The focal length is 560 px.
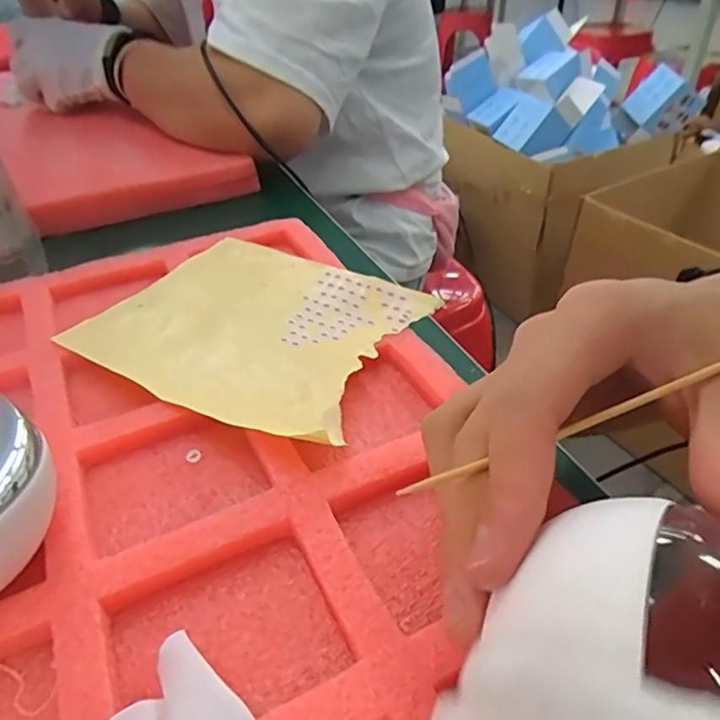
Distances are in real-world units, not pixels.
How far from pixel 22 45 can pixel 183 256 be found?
42.8cm

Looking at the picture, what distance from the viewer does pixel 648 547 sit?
4.60 inches

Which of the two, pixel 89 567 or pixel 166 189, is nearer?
pixel 89 567

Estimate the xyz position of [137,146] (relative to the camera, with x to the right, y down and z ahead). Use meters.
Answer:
(-0.223, -0.214, 0.566)

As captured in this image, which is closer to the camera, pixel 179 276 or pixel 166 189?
pixel 179 276

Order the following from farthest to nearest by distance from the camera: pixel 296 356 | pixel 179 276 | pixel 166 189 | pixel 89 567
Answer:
pixel 166 189 → pixel 179 276 → pixel 296 356 → pixel 89 567

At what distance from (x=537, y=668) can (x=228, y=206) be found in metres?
0.435

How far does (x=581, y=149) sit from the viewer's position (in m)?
1.363

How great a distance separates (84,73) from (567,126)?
1.127 m

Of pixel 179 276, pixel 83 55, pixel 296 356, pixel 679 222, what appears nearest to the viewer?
pixel 296 356

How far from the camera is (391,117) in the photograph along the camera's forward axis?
64.9cm

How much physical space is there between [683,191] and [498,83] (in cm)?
53.2

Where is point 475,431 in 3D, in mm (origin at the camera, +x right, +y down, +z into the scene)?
(34, 21, 165)

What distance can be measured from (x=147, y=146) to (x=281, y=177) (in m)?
0.171

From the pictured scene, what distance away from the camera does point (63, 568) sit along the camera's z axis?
0.184 m

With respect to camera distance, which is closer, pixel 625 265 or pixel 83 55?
pixel 83 55

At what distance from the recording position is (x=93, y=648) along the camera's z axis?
16.4 cm

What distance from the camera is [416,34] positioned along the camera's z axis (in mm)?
633

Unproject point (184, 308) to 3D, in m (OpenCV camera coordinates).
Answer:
(-0.093, -0.027, 0.300)

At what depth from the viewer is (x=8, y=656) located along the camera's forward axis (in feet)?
0.570

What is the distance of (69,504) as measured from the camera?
8.07 inches

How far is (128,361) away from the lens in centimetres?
26.4

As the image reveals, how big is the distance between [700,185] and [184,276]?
128.2cm
